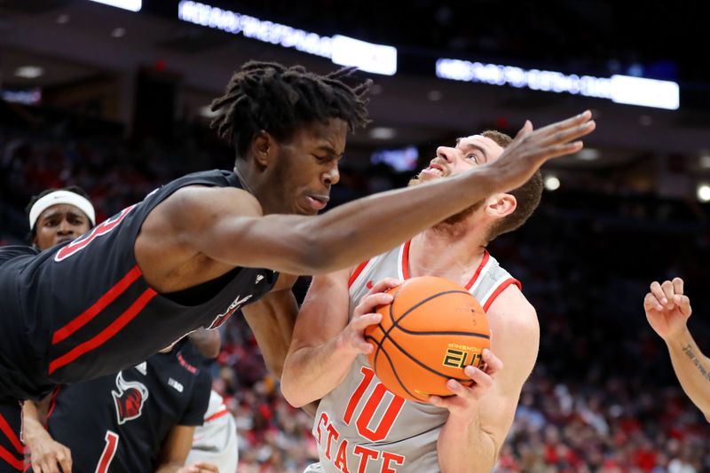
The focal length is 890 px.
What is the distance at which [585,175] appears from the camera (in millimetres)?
26609

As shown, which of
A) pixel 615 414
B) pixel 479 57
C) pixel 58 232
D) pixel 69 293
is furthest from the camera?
pixel 479 57

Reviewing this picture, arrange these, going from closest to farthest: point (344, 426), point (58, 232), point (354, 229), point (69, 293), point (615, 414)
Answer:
point (354, 229) → point (69, 293) → point (344, 426) → point (58, 232) → point (615, 414)

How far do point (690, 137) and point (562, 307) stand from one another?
7.28 metres

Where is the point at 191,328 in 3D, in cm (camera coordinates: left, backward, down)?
(53, -285, 30)

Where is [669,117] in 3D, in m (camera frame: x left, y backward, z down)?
(-8.05, -22.72, -3.04)

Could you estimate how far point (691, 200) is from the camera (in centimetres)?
2372

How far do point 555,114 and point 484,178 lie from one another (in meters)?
21.0

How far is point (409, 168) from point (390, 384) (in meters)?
21.2

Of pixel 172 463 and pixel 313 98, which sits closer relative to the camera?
pixel 313 98

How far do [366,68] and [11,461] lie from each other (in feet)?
53.0

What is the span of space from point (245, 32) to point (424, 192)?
1535 centimetres

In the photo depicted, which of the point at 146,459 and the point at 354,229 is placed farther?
the point at 146,459

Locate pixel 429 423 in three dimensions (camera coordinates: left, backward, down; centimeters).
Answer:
(-27, -325, 68)

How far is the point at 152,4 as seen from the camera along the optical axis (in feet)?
51.0

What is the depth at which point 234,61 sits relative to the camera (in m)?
19.6

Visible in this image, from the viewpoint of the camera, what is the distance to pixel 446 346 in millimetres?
2729

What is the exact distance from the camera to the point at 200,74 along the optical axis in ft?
64.7

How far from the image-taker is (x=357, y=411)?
10.8 feet

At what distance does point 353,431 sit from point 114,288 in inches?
43.9

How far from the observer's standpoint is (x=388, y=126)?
22.9 metres

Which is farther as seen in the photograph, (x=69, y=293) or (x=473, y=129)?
(x=473, y=129)

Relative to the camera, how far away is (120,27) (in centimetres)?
1752
